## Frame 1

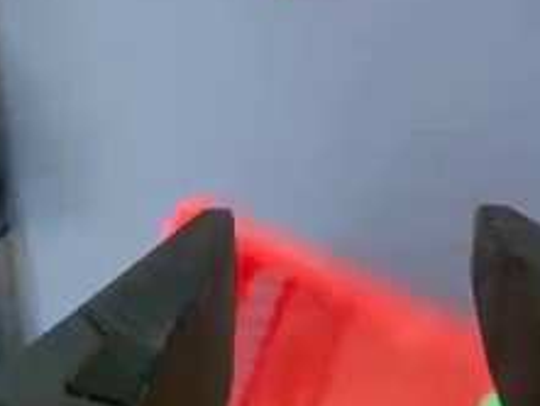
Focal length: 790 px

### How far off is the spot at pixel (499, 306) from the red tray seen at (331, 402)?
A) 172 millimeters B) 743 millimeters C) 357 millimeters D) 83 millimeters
A

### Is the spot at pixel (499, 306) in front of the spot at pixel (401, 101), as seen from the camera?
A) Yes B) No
A

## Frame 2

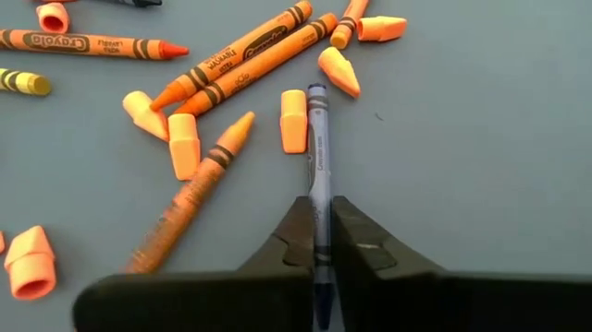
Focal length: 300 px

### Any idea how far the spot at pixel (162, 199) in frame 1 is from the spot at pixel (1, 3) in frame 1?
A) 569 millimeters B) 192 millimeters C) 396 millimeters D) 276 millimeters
B

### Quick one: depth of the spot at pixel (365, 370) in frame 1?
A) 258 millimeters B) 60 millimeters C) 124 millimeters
A

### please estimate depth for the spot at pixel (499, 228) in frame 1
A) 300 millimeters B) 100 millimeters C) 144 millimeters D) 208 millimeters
B

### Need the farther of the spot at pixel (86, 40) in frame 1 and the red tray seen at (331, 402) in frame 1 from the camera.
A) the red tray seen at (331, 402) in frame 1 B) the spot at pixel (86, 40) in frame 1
B

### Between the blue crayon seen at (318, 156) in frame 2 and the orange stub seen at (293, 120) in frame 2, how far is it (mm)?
18 millimeters

